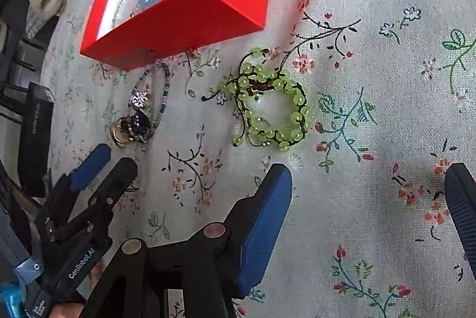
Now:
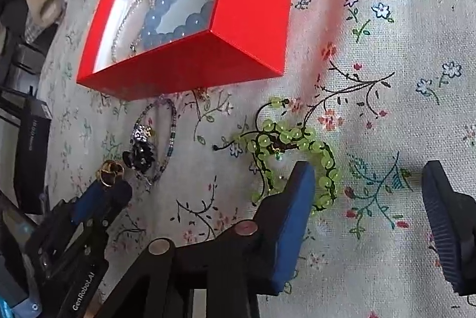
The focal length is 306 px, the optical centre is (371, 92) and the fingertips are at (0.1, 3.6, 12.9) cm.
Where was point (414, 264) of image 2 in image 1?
[379, 195]
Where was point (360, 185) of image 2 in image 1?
[329, 120]
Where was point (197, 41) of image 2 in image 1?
out of view
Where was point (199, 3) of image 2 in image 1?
out of view
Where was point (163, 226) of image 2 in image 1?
[155, 177]
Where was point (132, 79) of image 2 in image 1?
[132, 42]
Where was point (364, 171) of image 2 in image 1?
[332, 106]
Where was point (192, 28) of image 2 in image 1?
out of view
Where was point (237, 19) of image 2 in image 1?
out of view
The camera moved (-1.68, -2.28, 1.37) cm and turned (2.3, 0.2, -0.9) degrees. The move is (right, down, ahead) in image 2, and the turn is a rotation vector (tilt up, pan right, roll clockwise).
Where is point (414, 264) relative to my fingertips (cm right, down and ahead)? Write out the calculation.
In image 1: (379, 195)
Lens distortion: too large to triangulate
Depth by eye: about 11.7 cm
Right of the camera: about 1.9 cm
Down from the camera: about 7.4 cm
From the fingertips = (right, down, depth) - fingertips = (1.9, 7.4, 11.7) - (0.1, 3.6, 12.9) = (1.8, 3.8, -1.2) cm
Between the fingers? no
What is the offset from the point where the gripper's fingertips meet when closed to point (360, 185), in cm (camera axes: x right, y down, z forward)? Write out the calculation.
In image 1: (329, 120)
Lens distortion: small
Without the rotation = (329, 120) rotated by (-2.3, -0.2, 0.9) degrees = (327, 132)
Parallax in y = 132 - 185 = -53 px
Pixels from centre = 132 - 92 = 40 px
Depth = (focal length * move down - pixels from centre * move ahead) / parallax = (306 * (-2.28) - 40 * 1.37) / (-53) = (-697.68 - 54.8) / (-53) = -752.48 / (-53) = 14.2 cm
Right of the camera: about -0.5 cm
Down from the camera: about 4.5 cm
From the fingertips = (right, down, depth) - fingertips = (-0.5, 4.5, 14.2) - (0.1, 3.6, 12.9) = (-0.6, 0.9, 1.3) cm
Between the fingers? maybe
